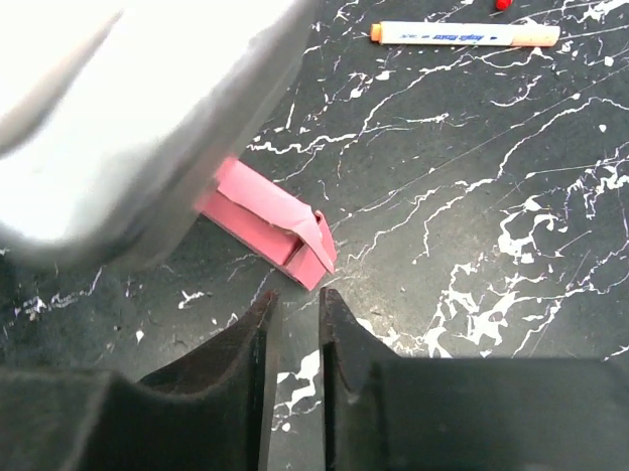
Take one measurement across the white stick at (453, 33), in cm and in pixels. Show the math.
Physical size ≈ 12.3 cm
Edge pixels: (371, 32), (558, 36)
Size in pixels = sqrt((558 - 371)^2 + (36 - 32)^2) = 187 px
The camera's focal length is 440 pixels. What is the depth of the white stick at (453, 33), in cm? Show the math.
Depth = focal length * physical size / size in pixels = 440 * 12.3 / 187 = 28.9 cm
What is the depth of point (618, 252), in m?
0.268
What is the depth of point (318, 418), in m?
0.245
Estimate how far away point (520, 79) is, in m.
0.285
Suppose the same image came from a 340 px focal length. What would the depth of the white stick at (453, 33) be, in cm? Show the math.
Depth = focal length * physical size / size in pixels = 340 * 12.3 / 187 = 22.4 cm
